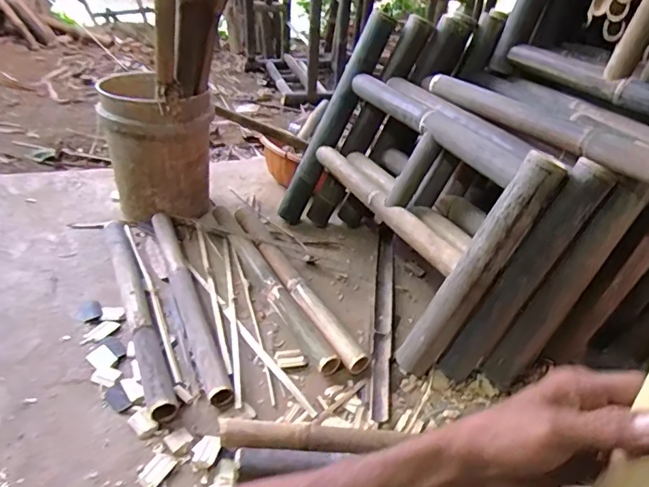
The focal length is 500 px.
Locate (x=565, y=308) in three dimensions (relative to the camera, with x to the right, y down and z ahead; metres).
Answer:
(0.485, 0.131, 1.010)

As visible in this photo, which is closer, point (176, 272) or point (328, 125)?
point (176, 272)

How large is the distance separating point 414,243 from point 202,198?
26.42 inches

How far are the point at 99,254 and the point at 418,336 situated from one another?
2.604 ft

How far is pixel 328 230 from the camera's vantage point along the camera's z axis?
1.445 meters

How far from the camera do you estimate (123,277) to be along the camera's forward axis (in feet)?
3.862

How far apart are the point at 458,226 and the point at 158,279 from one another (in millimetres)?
728

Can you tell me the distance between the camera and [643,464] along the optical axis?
0.311 meters

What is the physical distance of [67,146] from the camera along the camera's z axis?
2.068m

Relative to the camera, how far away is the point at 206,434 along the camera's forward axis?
2.859 ft

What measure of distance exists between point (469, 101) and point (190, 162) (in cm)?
71.9

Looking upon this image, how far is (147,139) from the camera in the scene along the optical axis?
1.192 m

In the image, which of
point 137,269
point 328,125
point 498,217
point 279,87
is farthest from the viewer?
point 279,87

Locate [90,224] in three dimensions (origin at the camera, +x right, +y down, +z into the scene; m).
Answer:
(-0.630, -0.050, 1.349)

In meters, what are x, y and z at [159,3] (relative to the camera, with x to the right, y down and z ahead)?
(-0.343, -0.500, 1.044)

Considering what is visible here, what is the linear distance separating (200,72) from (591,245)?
95.2 cm

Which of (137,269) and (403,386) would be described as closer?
(403,386)

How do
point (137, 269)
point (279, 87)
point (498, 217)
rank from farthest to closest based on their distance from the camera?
point (279, 87)
point (137, 269)
point (498, 217)

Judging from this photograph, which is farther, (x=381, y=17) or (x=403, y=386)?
(x=381, y=17)

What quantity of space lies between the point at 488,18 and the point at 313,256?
2.511ft

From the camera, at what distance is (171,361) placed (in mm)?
1014

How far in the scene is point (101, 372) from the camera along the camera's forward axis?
3.182 feet

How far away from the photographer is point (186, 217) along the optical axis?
1.411 metres
